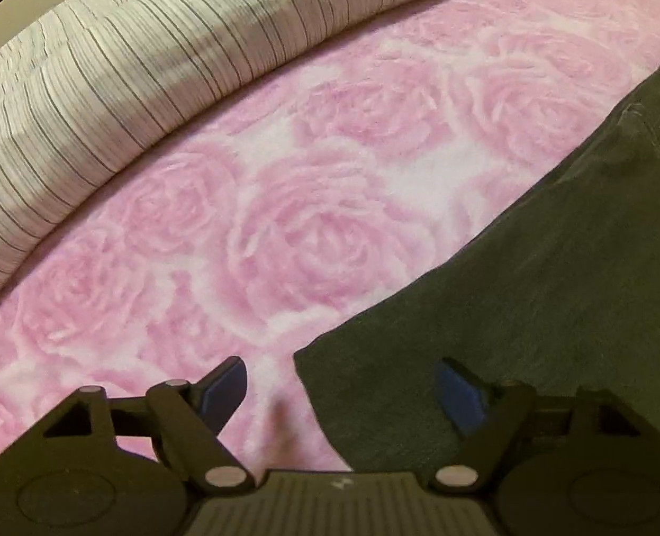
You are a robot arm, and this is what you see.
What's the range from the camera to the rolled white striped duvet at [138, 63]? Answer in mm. 237 mm
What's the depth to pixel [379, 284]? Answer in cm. 19.3 cm
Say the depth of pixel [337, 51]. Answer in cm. 30.7 cm
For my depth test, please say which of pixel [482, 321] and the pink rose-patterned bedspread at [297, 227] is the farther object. The pink rose-patterned bedspread at [297, 227]
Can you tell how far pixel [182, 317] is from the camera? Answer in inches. 8.1 in
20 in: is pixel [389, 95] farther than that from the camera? No
